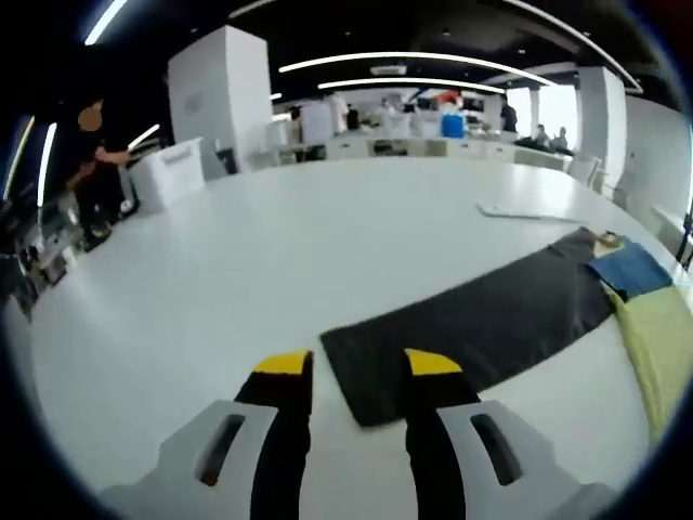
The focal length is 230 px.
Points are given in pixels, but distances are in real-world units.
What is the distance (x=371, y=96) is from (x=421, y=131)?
14.561ft

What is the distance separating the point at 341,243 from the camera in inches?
11.78

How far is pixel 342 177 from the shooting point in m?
0.616

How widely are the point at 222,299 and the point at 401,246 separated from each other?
219 millimetres

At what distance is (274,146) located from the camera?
2.042m

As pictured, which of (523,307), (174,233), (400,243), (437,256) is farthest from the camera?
(174,233)

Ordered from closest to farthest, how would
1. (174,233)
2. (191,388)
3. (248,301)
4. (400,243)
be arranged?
(191,388), (248,301), (400,243), (174,233)

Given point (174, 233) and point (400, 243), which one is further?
point (174, 233)

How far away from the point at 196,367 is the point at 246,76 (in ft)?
9.519

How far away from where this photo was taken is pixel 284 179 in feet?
2.236

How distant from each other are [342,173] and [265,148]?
1892 mm

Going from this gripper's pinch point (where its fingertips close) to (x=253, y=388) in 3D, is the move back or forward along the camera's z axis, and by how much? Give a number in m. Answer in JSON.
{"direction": "back", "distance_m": 0.052}

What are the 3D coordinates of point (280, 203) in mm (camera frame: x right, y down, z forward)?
(-161, -114, 475)

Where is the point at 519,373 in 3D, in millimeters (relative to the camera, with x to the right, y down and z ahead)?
(118, 85, 118)

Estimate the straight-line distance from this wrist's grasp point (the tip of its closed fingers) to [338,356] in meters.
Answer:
0.042

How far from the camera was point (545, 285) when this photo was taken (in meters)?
0.182

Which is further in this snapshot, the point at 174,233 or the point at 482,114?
the point at 482,114

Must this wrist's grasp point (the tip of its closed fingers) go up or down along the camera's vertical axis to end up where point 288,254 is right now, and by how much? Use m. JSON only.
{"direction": "up", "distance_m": 0.053}

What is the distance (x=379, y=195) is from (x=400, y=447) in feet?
1.387

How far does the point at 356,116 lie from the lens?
514.0 centimetres

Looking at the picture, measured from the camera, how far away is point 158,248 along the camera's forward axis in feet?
1.188

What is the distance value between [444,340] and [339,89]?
6749 millimetres

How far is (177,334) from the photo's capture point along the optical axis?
174mm

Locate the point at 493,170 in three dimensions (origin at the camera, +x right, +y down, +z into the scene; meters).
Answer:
(0.461, -0.284, 0.632)

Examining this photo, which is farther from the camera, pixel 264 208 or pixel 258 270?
pixel 264 208

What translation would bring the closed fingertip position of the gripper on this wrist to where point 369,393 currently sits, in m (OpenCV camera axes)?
(0.012, 0.039, 0.006)

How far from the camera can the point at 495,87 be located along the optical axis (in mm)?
4313
